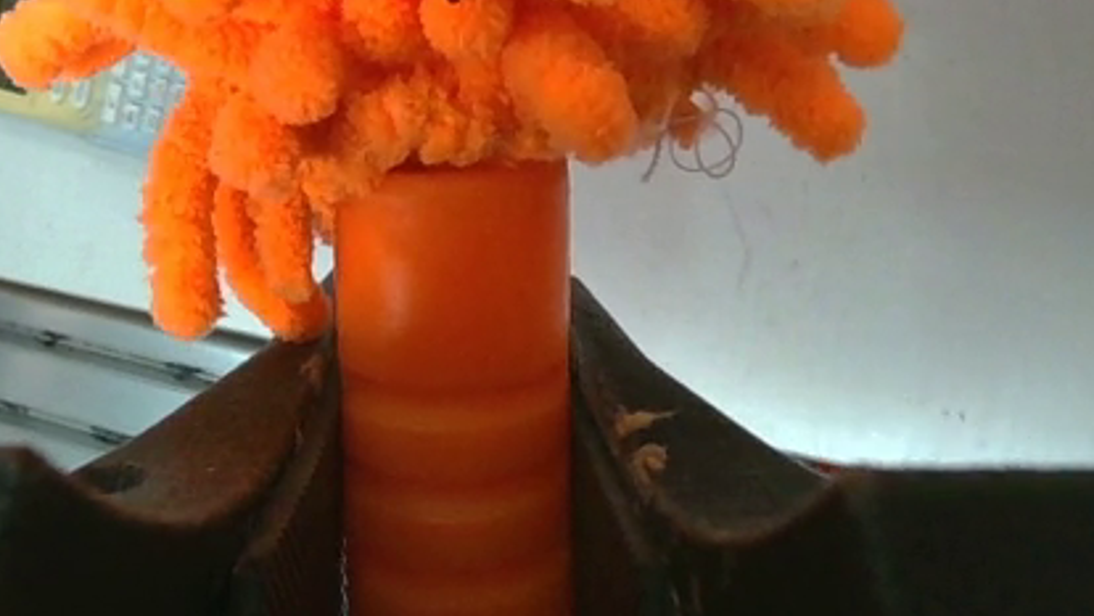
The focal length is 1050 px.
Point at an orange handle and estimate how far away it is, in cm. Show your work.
Location: (447, 255)
Edge pixels: (346, 481), (565, 479)
Size in the image = √((565 - 346)² + (481 - 479)²) = 219 px
Actual size ≈ 2.3 cm
Distance = focal length × actual size / size in the image = 1050 × 2.3 / 219 = 11.0 cm
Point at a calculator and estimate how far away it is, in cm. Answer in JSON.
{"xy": [120, 107], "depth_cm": 35.6}
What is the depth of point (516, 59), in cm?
9.4
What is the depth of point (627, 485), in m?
0.086
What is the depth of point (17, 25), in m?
0.100
